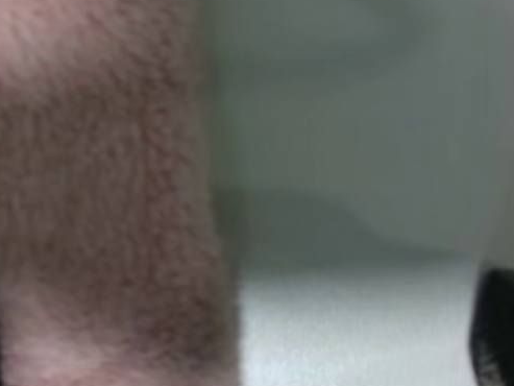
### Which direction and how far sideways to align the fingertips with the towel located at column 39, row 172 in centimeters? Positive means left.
+3.2

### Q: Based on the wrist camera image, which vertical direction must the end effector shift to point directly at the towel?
up

